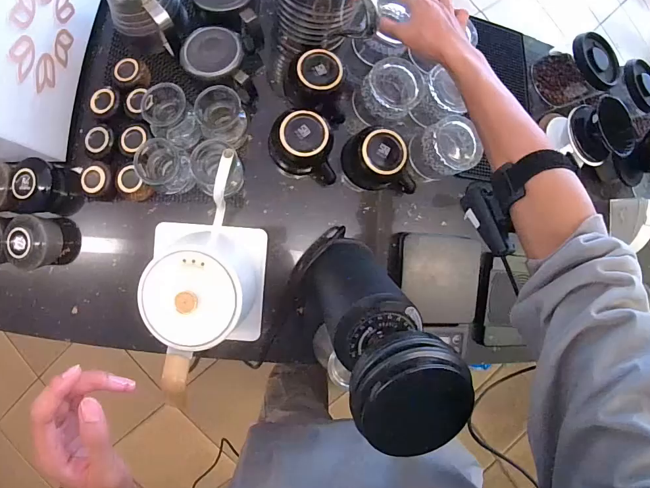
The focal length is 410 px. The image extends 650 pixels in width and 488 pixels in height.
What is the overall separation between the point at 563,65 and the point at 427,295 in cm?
51.1

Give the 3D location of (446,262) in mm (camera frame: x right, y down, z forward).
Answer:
(186, 26, 599)

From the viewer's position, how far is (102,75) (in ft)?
1.69

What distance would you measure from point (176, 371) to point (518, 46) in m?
0.76

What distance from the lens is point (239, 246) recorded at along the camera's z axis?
0.50 m

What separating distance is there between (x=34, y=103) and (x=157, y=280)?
0.930 feet

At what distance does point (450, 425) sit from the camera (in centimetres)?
25.5

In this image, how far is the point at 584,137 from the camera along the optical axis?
56.5 cm

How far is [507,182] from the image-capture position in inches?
12.93

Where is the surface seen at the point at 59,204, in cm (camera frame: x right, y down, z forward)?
(-37.6, -6.2, 48.8)

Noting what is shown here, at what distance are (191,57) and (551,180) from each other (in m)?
0.42

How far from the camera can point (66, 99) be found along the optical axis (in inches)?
18.17

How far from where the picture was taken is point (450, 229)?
23.74 inches

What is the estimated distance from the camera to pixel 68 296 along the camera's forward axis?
510 mm

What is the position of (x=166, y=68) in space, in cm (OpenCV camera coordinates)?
(-22.8, -26.2, 52.6)

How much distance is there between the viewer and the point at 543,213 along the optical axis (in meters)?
0.30

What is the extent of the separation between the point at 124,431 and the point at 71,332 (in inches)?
41.25

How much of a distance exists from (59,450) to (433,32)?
1.735ft
